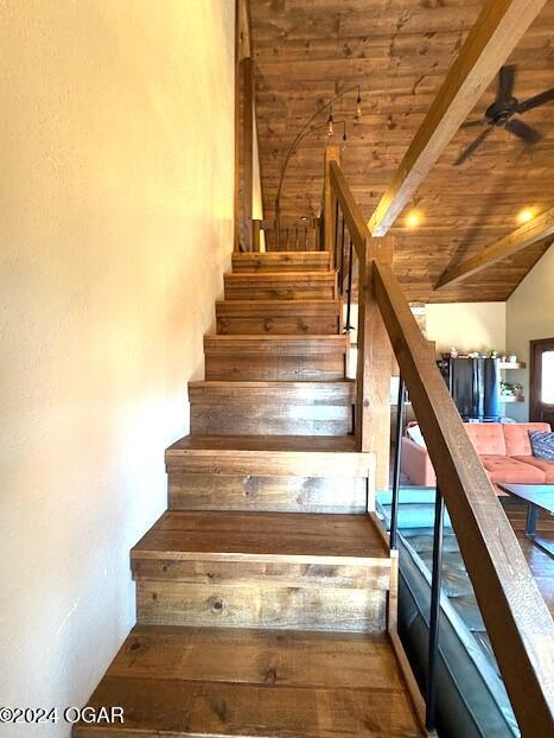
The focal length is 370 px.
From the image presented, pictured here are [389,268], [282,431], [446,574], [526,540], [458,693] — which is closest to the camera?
[458,693]

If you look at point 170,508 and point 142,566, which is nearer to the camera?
point 142,566

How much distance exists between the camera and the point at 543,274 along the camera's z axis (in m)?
6.40

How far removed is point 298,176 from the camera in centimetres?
530

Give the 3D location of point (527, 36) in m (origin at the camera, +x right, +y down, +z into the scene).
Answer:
(2.53, -3.36, 3.74)

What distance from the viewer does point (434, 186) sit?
5.21 meters

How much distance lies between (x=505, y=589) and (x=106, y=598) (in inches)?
36.3

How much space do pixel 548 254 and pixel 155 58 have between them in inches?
281

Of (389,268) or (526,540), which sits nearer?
(389,268)

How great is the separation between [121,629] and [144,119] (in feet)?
5.05

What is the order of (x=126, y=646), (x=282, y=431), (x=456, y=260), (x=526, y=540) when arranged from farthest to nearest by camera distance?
(x=456, y=260), (x=526, y=540), (x=282, y=431), (x=126, y=646)

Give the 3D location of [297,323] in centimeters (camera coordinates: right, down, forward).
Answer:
(12, -28, 227)

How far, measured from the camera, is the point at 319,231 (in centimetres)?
378

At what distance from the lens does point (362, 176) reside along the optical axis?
16.9 feet

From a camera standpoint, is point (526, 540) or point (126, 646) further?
point (526, 540)

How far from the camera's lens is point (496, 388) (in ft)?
20.8

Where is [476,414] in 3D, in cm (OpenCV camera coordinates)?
(337, 77, 628)

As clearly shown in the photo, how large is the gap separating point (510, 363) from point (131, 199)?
7.58 m

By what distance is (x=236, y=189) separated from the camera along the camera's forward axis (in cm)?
313

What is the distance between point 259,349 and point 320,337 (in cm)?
33

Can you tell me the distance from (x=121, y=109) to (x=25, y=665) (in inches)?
52.3

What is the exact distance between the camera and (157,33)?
1.34 meters

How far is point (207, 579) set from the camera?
109 cm
